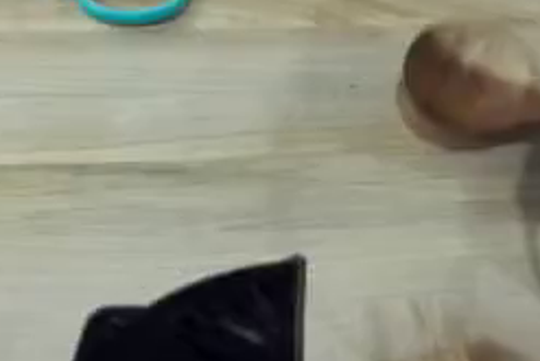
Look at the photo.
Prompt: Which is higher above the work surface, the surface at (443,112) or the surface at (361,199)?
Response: The surface at (443,112) is higher.

